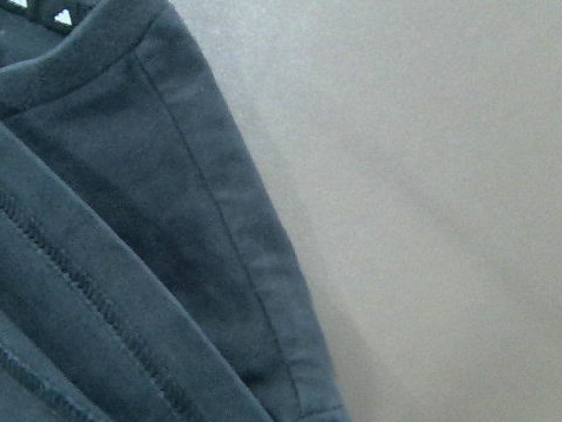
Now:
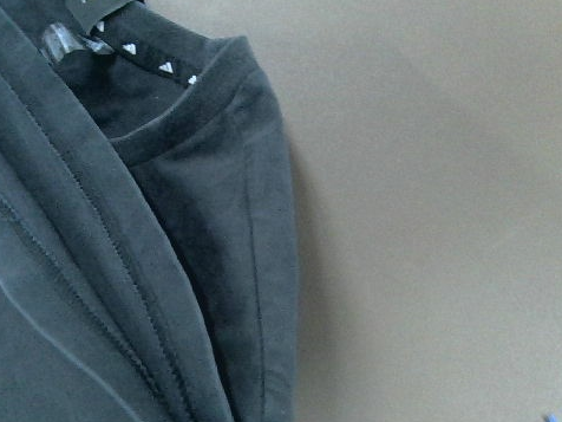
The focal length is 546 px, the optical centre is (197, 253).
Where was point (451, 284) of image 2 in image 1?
out of view
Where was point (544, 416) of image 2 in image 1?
out of view
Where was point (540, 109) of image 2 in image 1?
out of view
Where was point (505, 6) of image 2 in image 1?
out of view
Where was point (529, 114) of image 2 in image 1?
out of view
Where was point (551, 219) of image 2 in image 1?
out of view
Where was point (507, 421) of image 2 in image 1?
out of view
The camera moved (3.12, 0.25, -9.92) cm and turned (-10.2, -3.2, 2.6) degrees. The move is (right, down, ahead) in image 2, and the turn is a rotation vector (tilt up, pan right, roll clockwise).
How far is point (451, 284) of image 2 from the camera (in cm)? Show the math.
Match in image 1: out of view, so can't triangulate
Estimated depth ~ 24.0 cm
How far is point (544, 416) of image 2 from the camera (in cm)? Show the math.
Match in image 1: out of view, so can't triangulate
Estimated depth ~ 23.6 cm
